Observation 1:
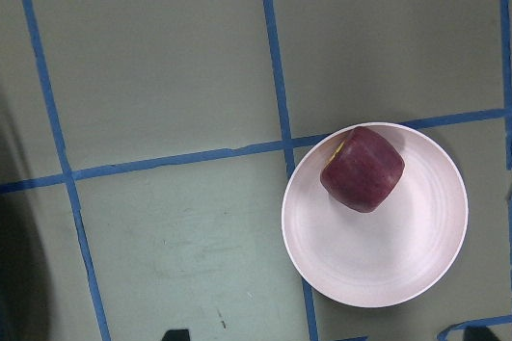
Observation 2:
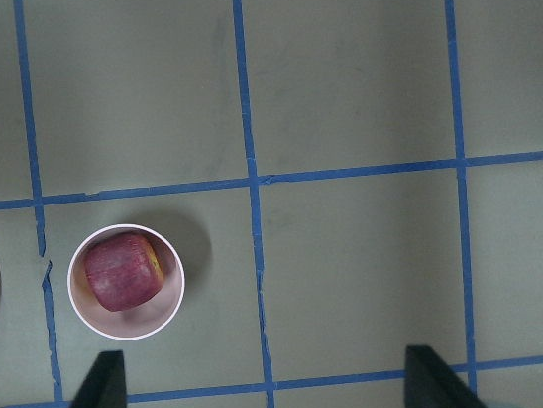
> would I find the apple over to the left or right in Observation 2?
Left.
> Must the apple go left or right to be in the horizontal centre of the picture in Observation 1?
Left.
